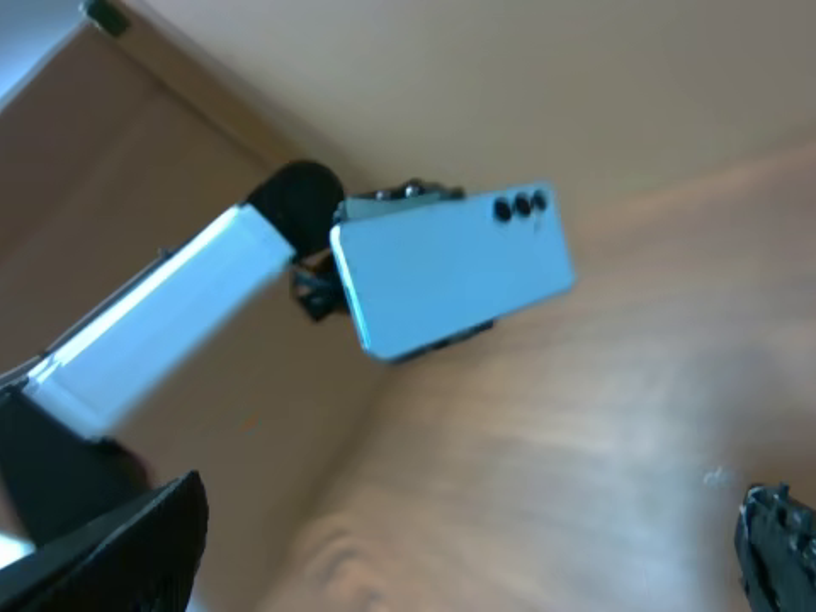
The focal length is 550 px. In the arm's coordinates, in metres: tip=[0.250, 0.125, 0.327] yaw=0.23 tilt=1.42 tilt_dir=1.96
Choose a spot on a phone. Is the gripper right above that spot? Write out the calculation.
Phone: at (451, 262)
Where the gripper would land: below the image
Error right in the image ≈ -0.067 m
Error up in the image ≈ 0.203 m
Image right, in the arm's axes = (cos(yaw), sin(yaw)) = (cos(0.23), sin(0.23)) = (0.974, 0.228)
Image up, in the arm's axes = (-sin(yaw), cos(yaw)) = (-0.228, 0.974)
Move = error right × image right + error up × image up = -0.067 × (0.974, 0.228) + 0.203 × (-0.228, 0.974) = (-0.112, 0.182) m
Goal = tip + move = (0.250, 0.125) + (-0.112, 0.182) = (0.138, 0.307) m
Distance to move = √((-0.112)² + 0.182²) = 0.214 m
Lined up (within 0.02 m)? 0.214 ≥ 0.02, so no
